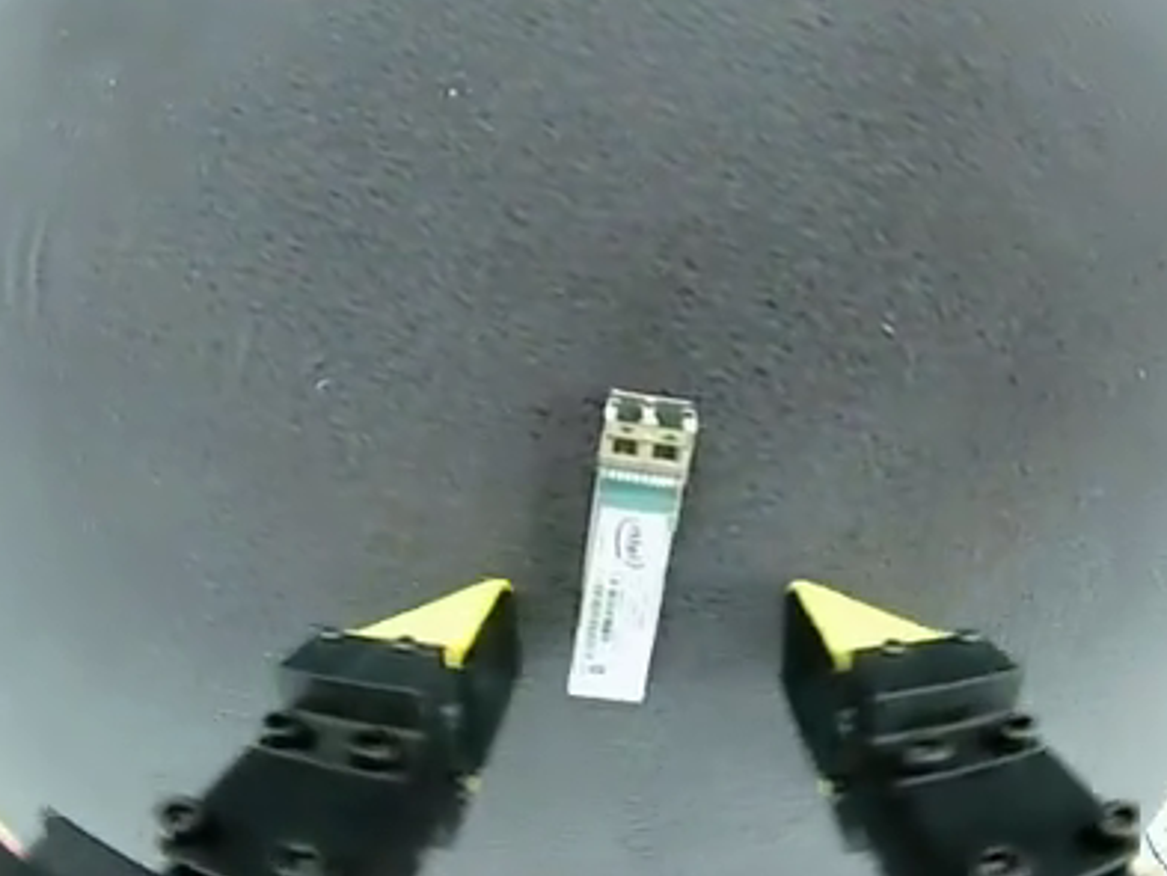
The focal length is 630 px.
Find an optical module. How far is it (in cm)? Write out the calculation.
Location: (625, 580)
Opposite edges: (587, 540), (669, 554)
Apparent span = √((669 - 587)² + (554 - 540)²) = 83 px
Actual span ≈ 1.3 cm
Depth = focal length · actual span / apparent span = 630 · 1.3 / 83 = 9.9 cm
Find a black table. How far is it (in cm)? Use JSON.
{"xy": [562, 75], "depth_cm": 9.7}
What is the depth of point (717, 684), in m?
0.109
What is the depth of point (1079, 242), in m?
0.103
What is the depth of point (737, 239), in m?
0.101
